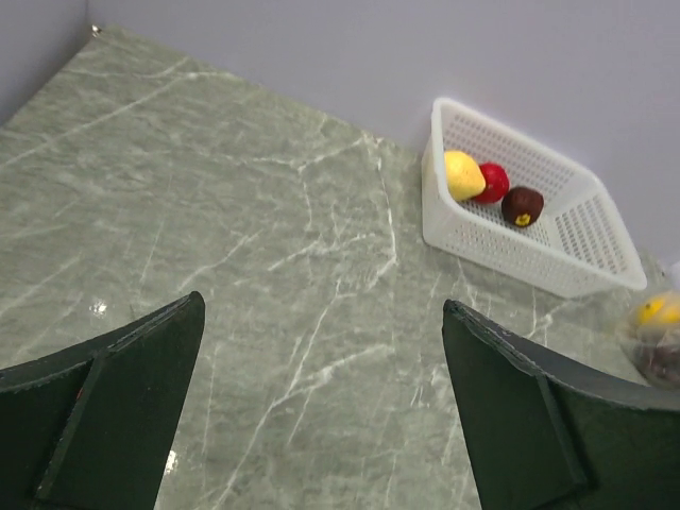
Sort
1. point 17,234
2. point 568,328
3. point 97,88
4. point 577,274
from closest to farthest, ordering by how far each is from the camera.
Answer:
point 17,234, point 97,88, point 577,274, point 568,328

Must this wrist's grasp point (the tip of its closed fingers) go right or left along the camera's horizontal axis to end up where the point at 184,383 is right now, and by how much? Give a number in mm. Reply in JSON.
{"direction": "left", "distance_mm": 44}

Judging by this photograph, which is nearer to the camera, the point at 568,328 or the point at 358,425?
the point at 358,425

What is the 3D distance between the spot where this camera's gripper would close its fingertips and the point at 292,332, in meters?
0.29

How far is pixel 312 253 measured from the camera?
0.51 m

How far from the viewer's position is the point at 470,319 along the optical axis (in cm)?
12.7

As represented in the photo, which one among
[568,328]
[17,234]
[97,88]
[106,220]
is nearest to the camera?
[17,234]

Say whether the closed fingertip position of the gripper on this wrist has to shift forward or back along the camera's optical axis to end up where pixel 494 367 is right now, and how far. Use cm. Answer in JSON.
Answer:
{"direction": "back", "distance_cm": 4.9}

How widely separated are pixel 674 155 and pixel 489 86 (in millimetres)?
356

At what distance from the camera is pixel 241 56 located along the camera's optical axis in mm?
627

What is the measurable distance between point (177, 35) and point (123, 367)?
2.140ft

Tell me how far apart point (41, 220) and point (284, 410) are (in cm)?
29.5

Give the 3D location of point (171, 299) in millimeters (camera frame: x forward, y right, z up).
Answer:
(404, -163, -40)

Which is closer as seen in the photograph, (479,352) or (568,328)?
(479,352)

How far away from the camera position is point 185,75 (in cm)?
59.8

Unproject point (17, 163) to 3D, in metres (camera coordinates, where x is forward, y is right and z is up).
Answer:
(0.419, -0.327, 0.097)

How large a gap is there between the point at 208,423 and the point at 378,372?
0.18 m

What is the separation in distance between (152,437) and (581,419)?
10.2cm

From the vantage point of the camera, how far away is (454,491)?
40.7 centimetres

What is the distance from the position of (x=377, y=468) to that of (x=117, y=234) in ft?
1.13

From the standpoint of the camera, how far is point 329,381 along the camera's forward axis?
16.58 inches

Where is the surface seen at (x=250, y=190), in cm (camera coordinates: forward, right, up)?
(52.4, -11.1, 8.4)

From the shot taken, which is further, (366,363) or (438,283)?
(438,283)

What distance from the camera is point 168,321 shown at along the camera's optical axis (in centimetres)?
11.8

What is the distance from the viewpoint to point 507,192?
26.97 inches

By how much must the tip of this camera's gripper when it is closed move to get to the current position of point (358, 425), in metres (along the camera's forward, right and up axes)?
(0.257, 0.026, -0.147)

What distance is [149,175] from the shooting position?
1.557ft
